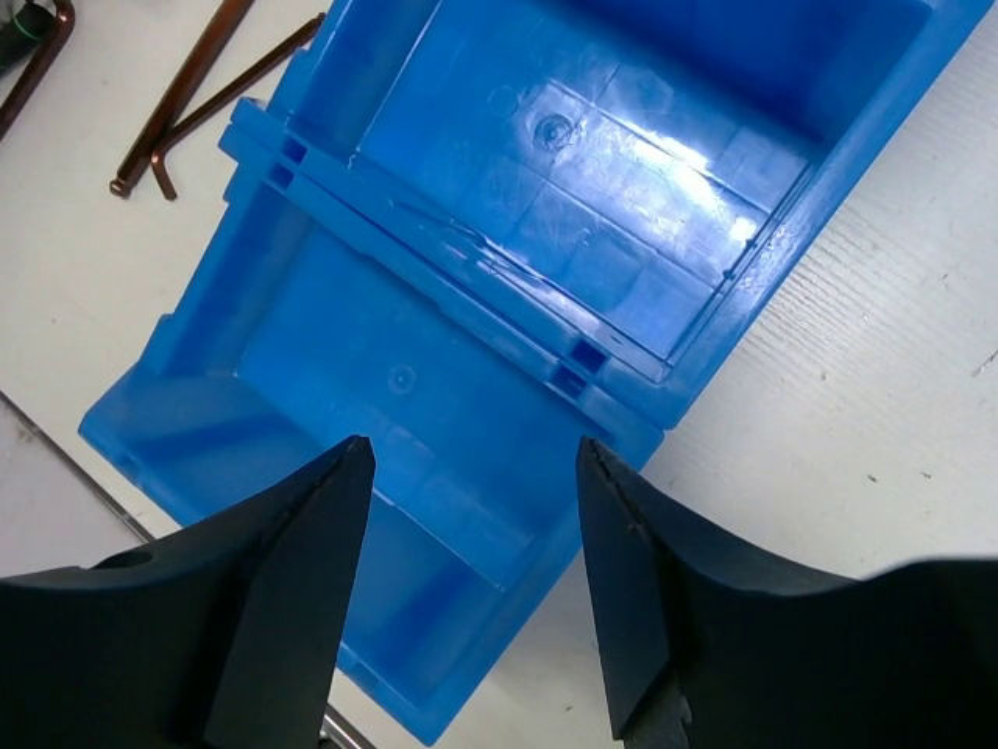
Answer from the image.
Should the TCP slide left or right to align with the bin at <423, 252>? left
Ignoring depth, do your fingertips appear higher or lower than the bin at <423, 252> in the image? lower
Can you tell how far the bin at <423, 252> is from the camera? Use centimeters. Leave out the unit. 21.7
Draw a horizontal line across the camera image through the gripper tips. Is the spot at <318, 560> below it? yes
